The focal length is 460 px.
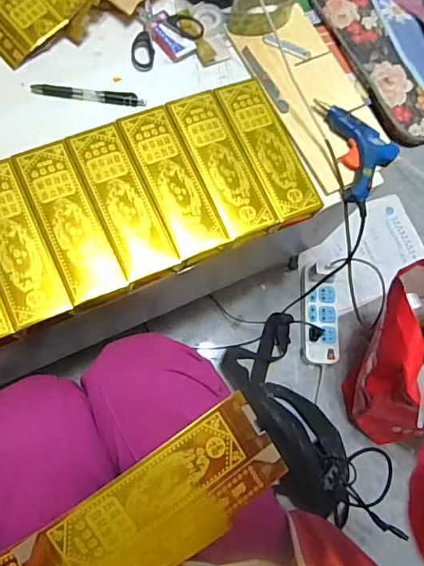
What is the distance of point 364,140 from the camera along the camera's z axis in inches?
24.68

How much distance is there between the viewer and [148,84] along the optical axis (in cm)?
63.3

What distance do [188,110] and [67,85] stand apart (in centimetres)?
17.0

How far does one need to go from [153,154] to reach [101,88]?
14.1 cm

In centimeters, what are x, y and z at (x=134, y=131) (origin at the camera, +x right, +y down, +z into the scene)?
(-9.4, -18.3, 56.6)

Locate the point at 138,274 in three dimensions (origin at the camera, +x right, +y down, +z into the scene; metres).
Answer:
(-0.085, -0.009, 0.530)

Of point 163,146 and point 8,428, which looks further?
point 163,146

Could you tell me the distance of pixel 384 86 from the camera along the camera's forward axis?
1077 millimetres

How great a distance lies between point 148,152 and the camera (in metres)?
0.56

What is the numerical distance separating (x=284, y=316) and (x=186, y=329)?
201 millimetres

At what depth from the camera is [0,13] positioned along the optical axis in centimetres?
61.3

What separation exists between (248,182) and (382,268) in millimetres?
568

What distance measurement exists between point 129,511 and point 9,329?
228 millimetres

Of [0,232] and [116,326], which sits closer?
[0,232]

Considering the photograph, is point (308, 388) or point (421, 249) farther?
point (421, 249)

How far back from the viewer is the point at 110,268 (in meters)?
0.52

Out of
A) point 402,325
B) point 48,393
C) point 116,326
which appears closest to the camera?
point 48,393

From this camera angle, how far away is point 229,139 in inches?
22.88

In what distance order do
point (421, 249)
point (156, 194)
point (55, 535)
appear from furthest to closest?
point (421, 249)
point (156, 194)
point (55, 535)

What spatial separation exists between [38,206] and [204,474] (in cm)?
34.4

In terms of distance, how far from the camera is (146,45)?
25.12 inches

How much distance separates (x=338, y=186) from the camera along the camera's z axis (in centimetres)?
62.1

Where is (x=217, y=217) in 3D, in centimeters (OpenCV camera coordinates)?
(0.6, -7.8, 55.4)
